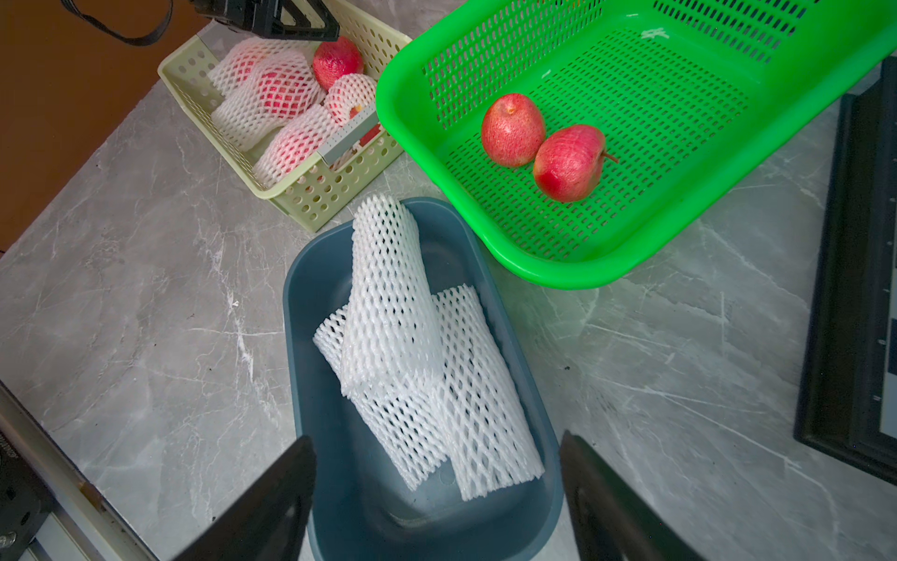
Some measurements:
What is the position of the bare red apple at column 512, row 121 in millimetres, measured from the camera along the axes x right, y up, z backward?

[68, 131, -291]

